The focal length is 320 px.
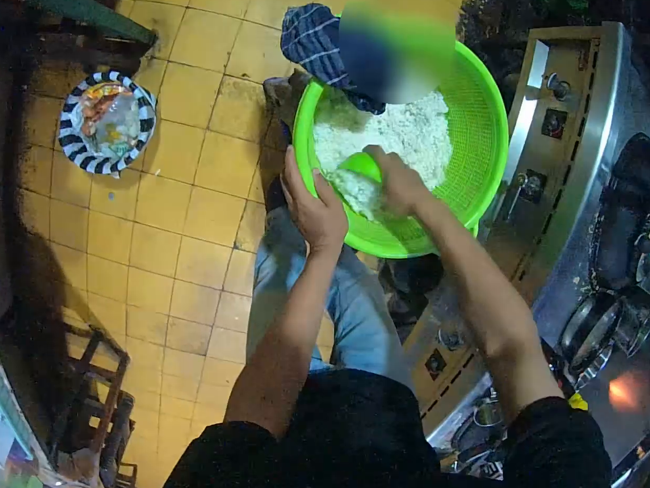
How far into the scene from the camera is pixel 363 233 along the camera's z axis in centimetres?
53.6

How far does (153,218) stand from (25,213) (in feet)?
1.937

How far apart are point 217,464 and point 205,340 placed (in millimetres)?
1126

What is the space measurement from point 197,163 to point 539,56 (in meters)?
1.124

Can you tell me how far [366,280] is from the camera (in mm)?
875

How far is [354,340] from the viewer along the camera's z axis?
2.174 feet

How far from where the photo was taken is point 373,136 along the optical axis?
0.608m

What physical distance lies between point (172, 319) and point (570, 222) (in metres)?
1.414

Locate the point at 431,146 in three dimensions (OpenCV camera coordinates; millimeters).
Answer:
(213, -187, 589)

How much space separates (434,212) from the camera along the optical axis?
16.99 inches

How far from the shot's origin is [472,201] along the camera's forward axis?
534mm

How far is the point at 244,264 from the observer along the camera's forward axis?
3.976ft

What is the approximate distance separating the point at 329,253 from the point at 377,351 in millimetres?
280

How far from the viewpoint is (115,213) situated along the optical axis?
1.013 metres

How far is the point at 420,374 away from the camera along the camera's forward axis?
93.3 cm

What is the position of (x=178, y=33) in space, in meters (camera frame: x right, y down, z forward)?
(-0.464, -0.686, 0.806)

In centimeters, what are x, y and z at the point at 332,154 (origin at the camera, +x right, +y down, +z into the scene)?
(1.5, -16.4, 58.1)

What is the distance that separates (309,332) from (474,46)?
117.3cm
